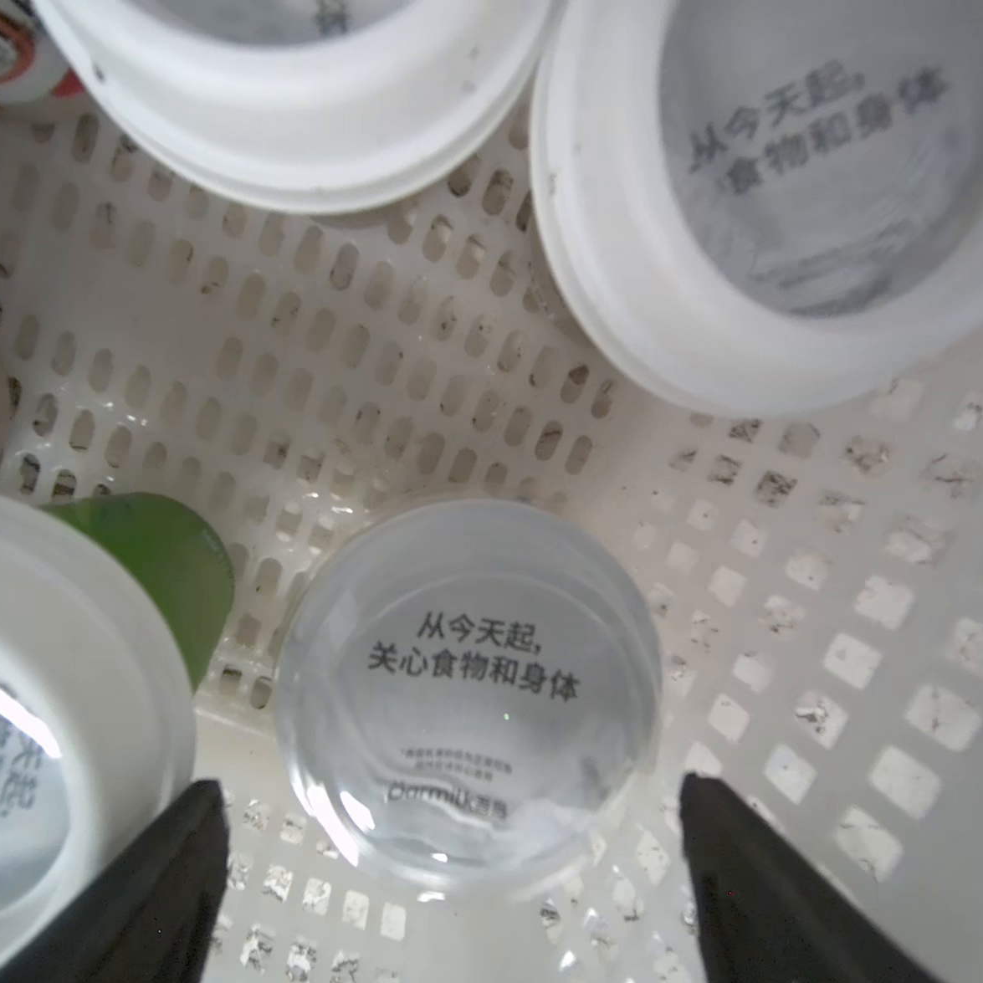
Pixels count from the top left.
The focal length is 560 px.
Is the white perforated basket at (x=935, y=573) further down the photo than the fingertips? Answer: No
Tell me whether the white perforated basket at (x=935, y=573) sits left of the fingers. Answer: No
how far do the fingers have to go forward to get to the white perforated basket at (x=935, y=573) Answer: Approx. 0.006 m
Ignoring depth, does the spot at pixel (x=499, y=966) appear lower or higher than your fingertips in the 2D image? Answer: Lower
